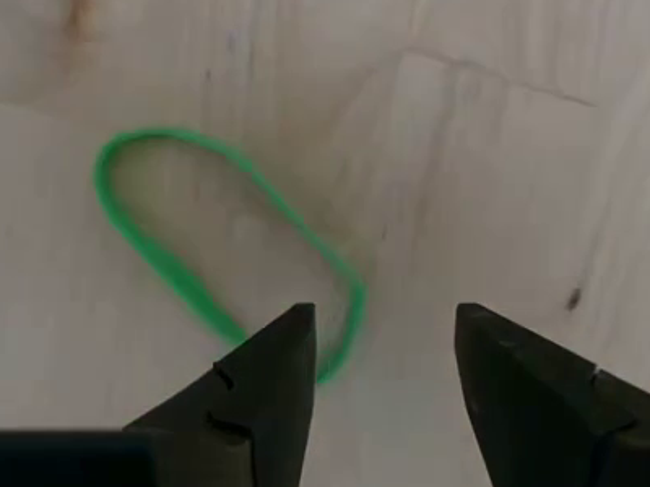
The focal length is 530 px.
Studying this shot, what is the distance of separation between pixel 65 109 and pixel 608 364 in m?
0.145

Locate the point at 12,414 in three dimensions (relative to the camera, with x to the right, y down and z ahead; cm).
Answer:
(-7.3, 4.0, 12.4)

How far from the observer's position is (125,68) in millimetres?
110

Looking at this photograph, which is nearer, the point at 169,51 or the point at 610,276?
the point at 169,51

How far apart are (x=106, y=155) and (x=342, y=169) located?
0.051 m

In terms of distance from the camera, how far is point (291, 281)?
0.124 meters

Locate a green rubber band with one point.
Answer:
[223,255]

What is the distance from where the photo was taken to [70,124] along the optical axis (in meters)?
0.112

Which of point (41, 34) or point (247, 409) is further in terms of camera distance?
point (41, 34)

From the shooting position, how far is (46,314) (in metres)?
0.120

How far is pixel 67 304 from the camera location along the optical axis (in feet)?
0.394

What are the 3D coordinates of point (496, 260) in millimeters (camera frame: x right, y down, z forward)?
(42, 4, 128)

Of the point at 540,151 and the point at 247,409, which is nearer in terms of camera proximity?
the point at 247,409

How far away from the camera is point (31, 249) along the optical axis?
117 millimetres

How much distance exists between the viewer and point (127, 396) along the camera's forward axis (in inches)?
4.97

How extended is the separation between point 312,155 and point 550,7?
0.063 meters

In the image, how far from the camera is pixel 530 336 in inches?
3.42
